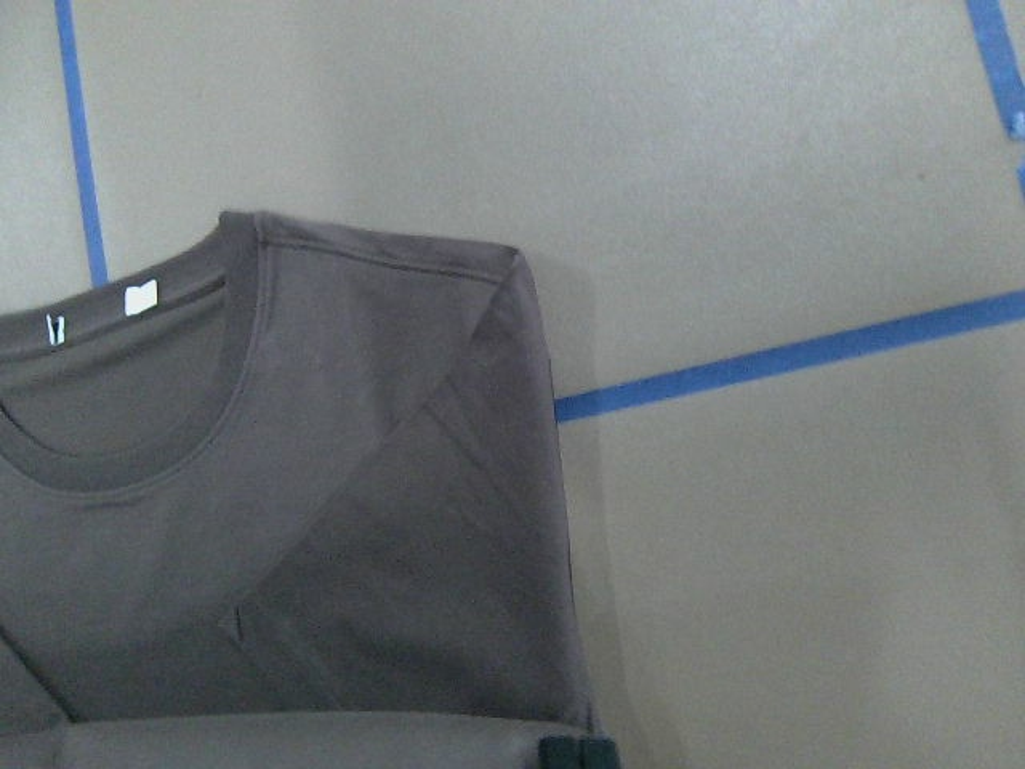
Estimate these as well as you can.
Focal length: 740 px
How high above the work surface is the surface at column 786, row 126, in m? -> 0.000m
